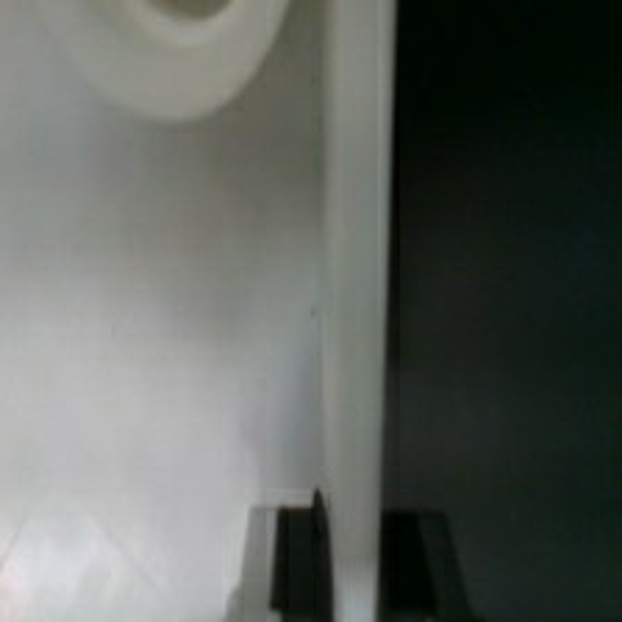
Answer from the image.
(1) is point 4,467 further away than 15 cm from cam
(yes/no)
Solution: no
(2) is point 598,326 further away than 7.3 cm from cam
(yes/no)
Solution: yes
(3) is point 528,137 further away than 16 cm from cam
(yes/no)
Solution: no
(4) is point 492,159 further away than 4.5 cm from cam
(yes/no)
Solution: yes
